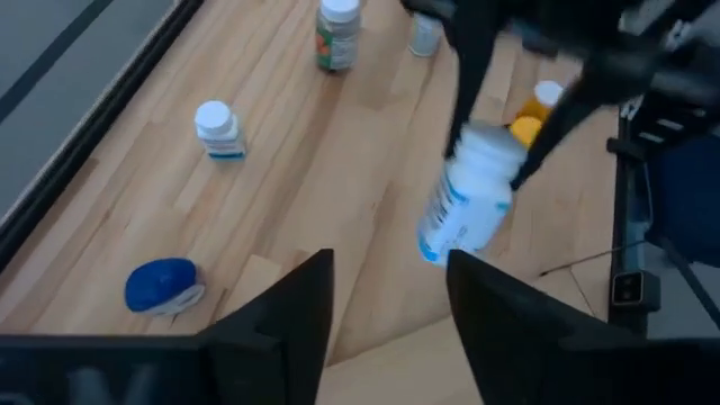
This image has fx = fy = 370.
Operator: If the small bottle at [331, 55] had been mistakenly moved to exactly where the white bottle at [470, 198] is, which way would it need to go back in the image, right or left?
Robot: left
Operator: If the picture were reflected across its vertical centre line, is the small bottle at [331, 55] then to the left or right of the white cap at [214, 114]?
Robot: left
Operator: For the white cap at [214, 114] to have a smaller x coordinate than the white bottle at [470, 198], which way must the x-axis increase across the image: left or right?
Robot: right
Operator: With fake shallow focus locked on the nearest part of the scene, which of the white bottle at [470, 198] or the white cap at [214, 114] would look softer?
Robot: the white cap
